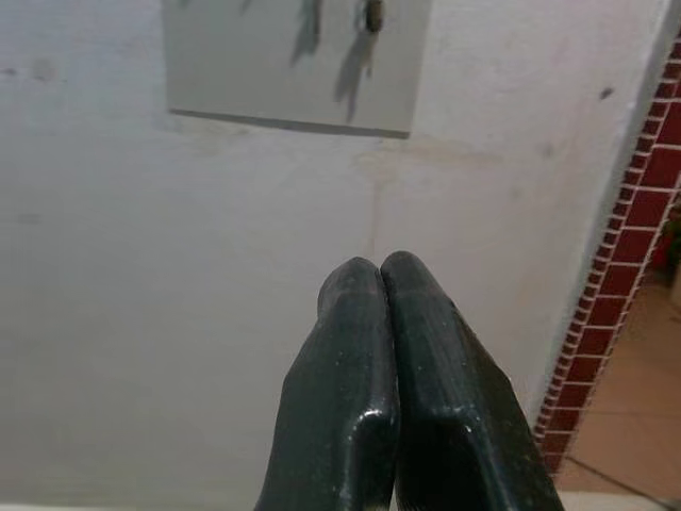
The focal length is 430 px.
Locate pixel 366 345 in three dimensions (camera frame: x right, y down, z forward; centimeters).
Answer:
(0.4, 1.4, 6.5)

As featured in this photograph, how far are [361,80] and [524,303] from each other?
384mm

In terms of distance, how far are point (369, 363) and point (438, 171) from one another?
511mm

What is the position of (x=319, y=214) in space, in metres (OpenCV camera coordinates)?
(-0.025, -0.046, 0.567)

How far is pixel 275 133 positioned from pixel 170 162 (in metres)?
0.139

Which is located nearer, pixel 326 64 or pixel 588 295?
pixel 326 64

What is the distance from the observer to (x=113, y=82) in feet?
1.682

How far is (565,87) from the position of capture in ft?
1.679

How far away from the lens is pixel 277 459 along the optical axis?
56 mm

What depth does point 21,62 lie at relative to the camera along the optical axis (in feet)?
1.666

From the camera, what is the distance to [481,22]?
481 millimetres

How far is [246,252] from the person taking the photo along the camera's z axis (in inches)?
23.24

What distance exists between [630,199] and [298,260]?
436 millimetres

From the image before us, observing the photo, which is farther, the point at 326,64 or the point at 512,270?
the point at 512,270

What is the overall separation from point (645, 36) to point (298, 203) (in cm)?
44.6

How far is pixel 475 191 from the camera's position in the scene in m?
0.556

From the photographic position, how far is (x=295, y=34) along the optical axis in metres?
0.480

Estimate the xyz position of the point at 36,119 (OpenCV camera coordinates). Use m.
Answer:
(-0.370, -0.159, 0.532)

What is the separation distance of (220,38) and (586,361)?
0.657 meters

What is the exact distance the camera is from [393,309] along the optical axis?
0.076 meters
